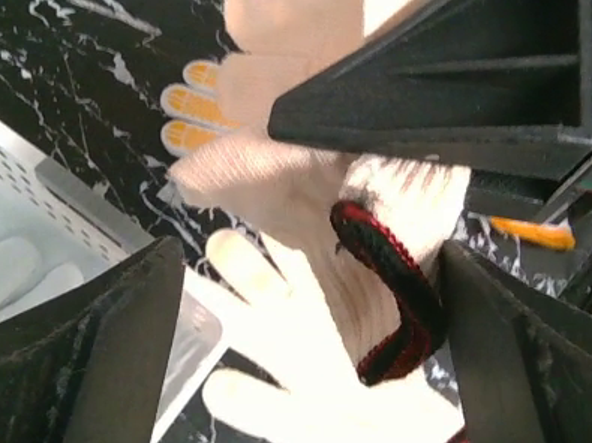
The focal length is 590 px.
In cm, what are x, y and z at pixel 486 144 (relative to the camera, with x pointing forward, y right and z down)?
(13.9, 4.6, -1.9)

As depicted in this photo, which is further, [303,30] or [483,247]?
[483,247]

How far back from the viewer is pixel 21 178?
1.153ft

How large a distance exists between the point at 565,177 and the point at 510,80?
29 millimetres

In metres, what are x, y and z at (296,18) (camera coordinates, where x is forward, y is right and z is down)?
(0.189, 0.000, -0.067)

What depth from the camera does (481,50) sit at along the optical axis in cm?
15.7

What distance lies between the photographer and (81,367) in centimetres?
8.4

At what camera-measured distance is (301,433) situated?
14.89 inches

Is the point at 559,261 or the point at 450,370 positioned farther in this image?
the point at 559,261

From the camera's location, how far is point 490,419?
100 mm

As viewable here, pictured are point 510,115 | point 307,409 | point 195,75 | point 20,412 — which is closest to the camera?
point 20,412

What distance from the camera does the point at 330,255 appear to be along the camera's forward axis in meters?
0.162

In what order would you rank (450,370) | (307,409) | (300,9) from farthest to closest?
(450,370)
(307,409)
(300,9)

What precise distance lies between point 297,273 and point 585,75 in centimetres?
29.5

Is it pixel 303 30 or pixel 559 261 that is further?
pixel 559 261

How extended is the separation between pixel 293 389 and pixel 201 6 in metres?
0.313

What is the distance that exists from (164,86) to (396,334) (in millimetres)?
353

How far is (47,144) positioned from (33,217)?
2.34 inches

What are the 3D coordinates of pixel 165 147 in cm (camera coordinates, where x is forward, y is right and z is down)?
(43.2, -9.6, -5.5)

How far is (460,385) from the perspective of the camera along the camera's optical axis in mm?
120

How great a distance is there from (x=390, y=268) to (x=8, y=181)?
1.049 ft

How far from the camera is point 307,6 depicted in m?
0.185

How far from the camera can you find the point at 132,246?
0.320m
